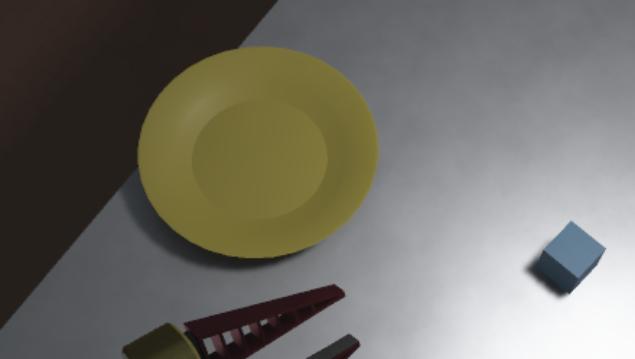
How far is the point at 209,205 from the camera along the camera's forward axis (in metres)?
1.029

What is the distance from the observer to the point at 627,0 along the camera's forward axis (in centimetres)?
113.3

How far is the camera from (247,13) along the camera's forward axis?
193.4 centimetres

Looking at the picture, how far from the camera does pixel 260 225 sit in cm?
101.7

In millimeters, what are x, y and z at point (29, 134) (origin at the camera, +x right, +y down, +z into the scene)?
(-472, -73, 1831)

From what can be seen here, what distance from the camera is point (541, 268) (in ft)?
3.268

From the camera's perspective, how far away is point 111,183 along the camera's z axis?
70.37 inches

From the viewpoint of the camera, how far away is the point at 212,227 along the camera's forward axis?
1.011m

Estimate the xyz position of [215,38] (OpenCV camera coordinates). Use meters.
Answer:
(-0.174, -0.241, 1.912)

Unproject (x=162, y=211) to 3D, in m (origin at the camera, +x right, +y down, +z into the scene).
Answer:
(-0.140, 0.029, 1.007)

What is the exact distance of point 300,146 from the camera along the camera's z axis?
1.058 meters

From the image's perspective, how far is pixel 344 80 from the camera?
3.498ft
